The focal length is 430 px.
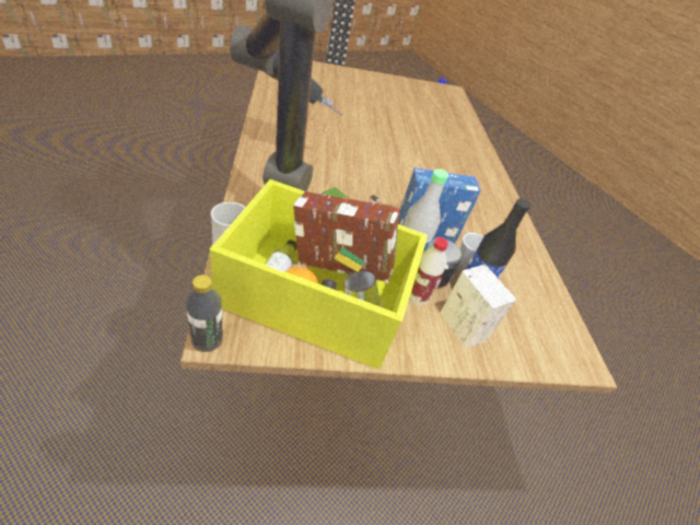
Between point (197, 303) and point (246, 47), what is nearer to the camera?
point (197, 303)

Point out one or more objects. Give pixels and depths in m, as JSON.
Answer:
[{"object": "bottle", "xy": [429, 272], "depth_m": 0.952}, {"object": "box", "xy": [476, 305], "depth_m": 0.905}, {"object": "mug", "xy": [363, 282], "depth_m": 0.945}]

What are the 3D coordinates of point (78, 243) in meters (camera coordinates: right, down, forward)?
(-1.304, -0.092, 2.057)

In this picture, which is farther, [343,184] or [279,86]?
[343,184]

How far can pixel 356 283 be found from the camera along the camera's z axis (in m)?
0.943

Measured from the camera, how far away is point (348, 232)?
882mm

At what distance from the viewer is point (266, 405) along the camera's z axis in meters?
1.673

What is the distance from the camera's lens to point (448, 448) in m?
1.685

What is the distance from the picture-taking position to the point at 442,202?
1.087 metres

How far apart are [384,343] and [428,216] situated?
300 mm

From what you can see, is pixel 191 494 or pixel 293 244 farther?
pixel 191 494

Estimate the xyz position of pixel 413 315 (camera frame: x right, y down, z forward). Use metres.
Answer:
(0.150, 0.125, 1.007)

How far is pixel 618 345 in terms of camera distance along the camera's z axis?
2247 millimetres

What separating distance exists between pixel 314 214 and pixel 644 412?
1.969 metres

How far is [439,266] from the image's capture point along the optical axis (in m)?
0.941

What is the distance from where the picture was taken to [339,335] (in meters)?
0.853

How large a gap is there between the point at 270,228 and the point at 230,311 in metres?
0.252

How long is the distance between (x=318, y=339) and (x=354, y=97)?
1.217m
